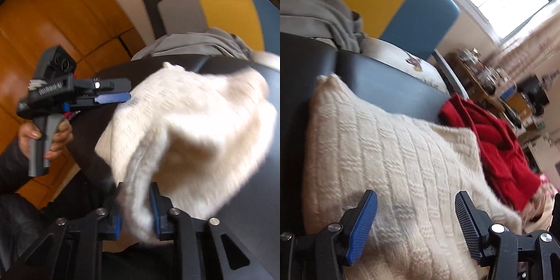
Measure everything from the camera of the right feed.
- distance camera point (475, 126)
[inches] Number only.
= 19.9
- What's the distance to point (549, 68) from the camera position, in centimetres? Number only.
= 176.5
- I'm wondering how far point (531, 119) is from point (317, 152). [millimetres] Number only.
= 2680
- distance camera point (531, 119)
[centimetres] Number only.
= 214.8
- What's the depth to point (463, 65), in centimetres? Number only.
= 134.6
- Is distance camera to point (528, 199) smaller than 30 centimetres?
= Nope
